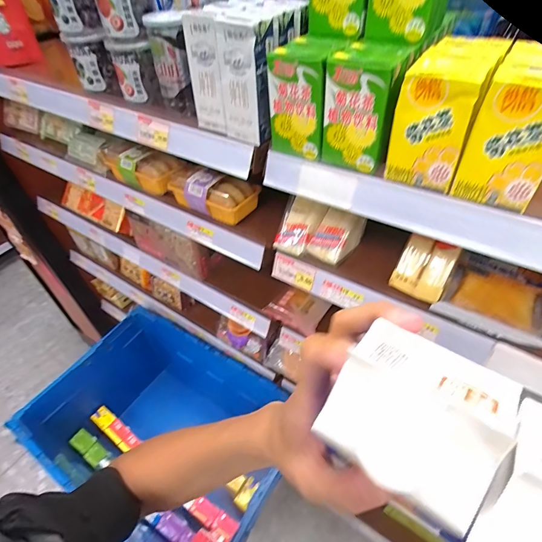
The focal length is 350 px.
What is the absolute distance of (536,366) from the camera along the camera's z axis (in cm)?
40.1

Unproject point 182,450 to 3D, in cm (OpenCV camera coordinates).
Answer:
(-8.2, 16.7, 32.4)

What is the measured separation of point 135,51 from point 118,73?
0.062 meters

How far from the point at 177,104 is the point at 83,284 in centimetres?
120.7

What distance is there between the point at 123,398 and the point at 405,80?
1.131 metres

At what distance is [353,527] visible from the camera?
127.6 centimetres

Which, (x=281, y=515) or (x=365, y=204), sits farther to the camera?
(x=281, y=515)

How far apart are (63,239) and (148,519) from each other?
0.948m

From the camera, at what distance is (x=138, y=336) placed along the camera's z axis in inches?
42.46

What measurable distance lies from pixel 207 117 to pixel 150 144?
13.1 centimetres

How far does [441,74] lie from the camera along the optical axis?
0.935 feet

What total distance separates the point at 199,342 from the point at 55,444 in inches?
18.60

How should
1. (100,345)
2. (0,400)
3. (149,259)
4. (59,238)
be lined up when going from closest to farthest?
(149,259), (100,345), (59,238), (0,400)

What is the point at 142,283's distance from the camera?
111.5 cm

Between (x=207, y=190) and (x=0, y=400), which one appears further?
(x=0, y=400)

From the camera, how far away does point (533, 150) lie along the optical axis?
0.282 meters

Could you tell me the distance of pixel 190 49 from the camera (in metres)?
0.423

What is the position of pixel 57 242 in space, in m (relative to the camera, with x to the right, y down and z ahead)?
(-0.797, -0.105, 1.302)

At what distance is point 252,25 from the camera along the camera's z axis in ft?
1.126

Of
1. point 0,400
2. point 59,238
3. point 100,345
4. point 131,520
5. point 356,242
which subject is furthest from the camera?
point 0,400

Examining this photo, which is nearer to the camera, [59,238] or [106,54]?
[106,54]

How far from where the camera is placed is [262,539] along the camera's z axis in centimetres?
128.8

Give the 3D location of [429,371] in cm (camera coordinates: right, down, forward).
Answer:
(7.3, 4.7, 16.1)
